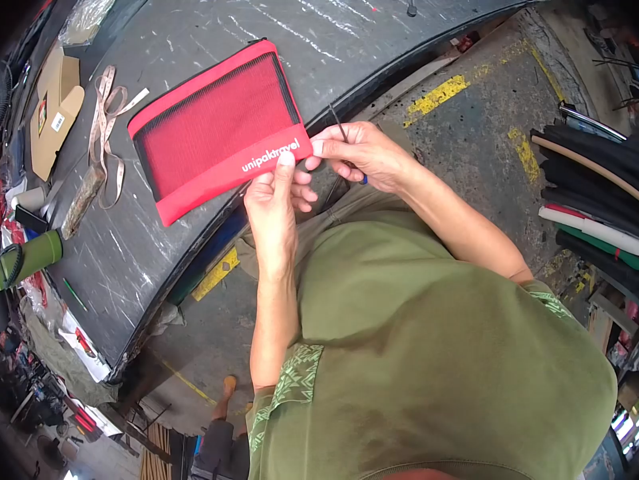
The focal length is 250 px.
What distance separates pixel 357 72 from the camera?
26.1 cm

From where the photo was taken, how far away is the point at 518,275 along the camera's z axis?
0.849 ft

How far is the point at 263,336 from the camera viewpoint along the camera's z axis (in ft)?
1.077

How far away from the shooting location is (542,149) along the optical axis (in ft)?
3.084

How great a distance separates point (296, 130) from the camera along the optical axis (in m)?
0.269

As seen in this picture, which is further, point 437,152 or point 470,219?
point 437,152

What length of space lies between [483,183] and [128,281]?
1.505m

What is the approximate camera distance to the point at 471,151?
3.393 feet

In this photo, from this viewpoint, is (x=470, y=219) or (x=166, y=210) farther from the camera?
(x=166, y=210)

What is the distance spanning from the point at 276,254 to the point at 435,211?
209 mm

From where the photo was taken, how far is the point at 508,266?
26.8 cm

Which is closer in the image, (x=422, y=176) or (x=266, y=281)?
(x=422, y=176)

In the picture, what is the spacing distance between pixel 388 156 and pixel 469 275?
164mm

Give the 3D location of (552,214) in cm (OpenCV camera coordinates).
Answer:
(154.4, -19.7, 107.4)

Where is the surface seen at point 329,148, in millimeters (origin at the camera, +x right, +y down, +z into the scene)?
(11, -106, 270)

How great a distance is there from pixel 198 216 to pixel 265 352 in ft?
0.743

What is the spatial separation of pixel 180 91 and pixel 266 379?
44.2 centimetres

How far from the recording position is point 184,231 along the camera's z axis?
1.140 ft

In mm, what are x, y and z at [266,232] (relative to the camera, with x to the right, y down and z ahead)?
(-62, -9, 284)

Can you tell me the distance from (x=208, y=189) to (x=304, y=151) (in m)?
0.135

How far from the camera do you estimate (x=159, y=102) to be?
0.809 feet
